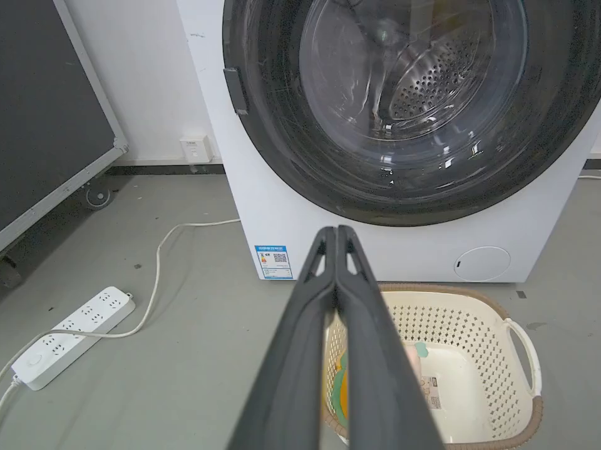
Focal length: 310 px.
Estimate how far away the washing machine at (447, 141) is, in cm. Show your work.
Actual size: about 59.8 cm
Opposite edges: (213, 141), (594, 141)
Apparent size = 594 - 213 = 381 px
Distance from the camera = focal length * actual size / apparent size = 310 * 59.8 / 381 = 48.7 cm
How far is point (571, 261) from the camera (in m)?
0.749
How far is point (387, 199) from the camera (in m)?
0.499
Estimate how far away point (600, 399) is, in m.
0.504
